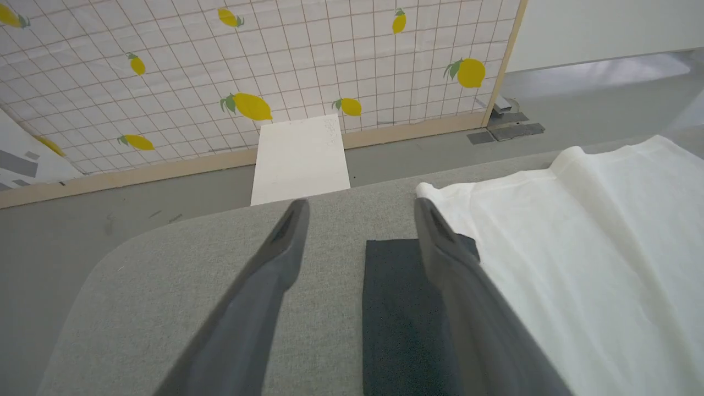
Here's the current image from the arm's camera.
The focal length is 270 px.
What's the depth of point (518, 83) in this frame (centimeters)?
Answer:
102.0 centimeters or so.
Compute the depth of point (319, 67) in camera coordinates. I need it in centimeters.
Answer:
It's roughly 66.4 centimeters from the lens.
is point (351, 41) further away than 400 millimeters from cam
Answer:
yep
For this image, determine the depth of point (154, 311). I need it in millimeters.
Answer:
About 248 millimeters.
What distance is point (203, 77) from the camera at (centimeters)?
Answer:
63.8 centimeters, roughly.
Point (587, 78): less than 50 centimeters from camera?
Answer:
nope
